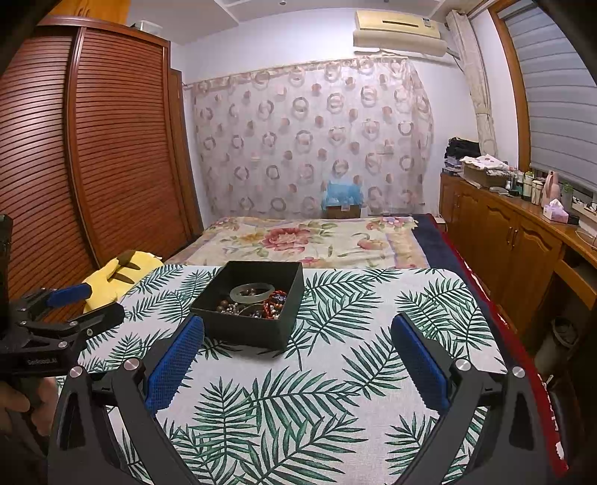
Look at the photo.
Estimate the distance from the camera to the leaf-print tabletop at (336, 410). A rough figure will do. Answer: 188 mm, roughly.
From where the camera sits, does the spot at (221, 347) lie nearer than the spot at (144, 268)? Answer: yes
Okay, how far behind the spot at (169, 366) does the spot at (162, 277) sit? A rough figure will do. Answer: Roughly 394 mm.
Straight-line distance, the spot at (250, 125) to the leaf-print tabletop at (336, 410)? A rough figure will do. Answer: It comes to 2244 mm.
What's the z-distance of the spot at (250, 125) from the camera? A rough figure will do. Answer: I'd say 1914 mm.
